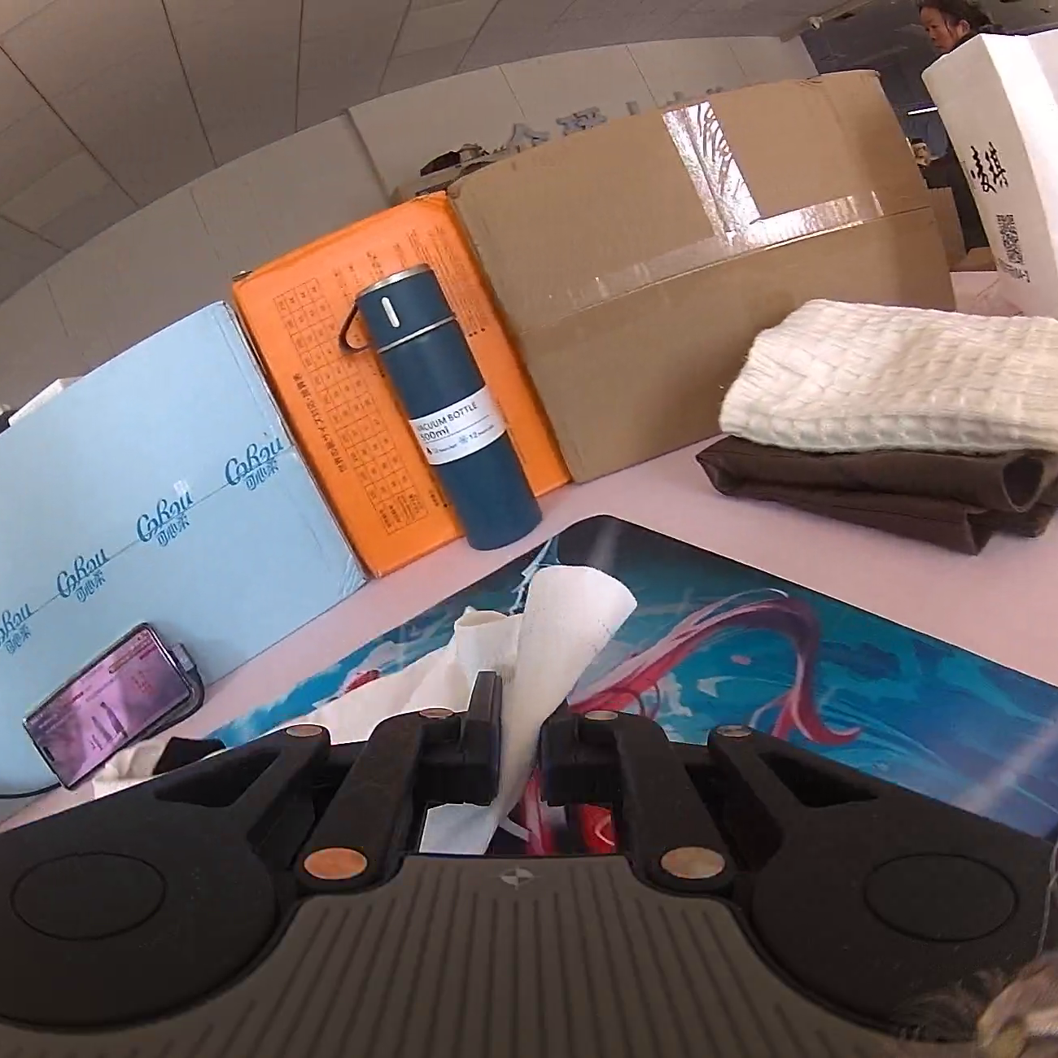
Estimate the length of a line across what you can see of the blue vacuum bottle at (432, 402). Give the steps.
True size: about 22.3 cm
Opposite edges: (375, 284), (503, 546)
Size in the image = sqrt((503 - 375)^2 + (546 - 284)^2) = 292 px
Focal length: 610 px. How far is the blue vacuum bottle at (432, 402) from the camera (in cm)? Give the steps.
Distance = focal length * true size / size in the image = 610 * 22.3 / 292 = 46.6 cm
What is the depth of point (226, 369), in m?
0.442
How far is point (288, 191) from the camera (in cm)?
345.3
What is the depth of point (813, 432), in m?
0.324
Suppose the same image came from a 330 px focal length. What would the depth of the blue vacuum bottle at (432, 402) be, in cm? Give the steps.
Distance = focal length * true size / size in the image = 330 * 22.3 / 292 = 25.2 cm
